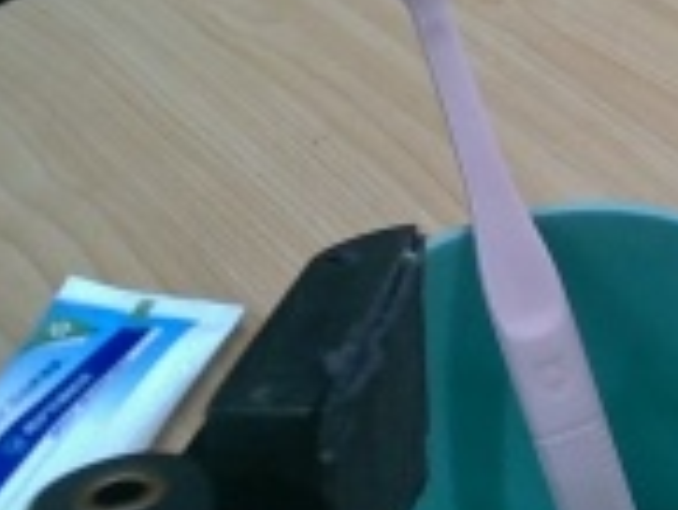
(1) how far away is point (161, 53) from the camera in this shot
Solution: 415 mm
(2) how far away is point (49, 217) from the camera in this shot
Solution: 364 mm
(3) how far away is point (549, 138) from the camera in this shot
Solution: 322 mm
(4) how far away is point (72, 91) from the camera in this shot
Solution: 412 mm
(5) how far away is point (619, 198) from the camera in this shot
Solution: 295 mm
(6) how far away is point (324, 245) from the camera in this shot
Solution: 318 mm
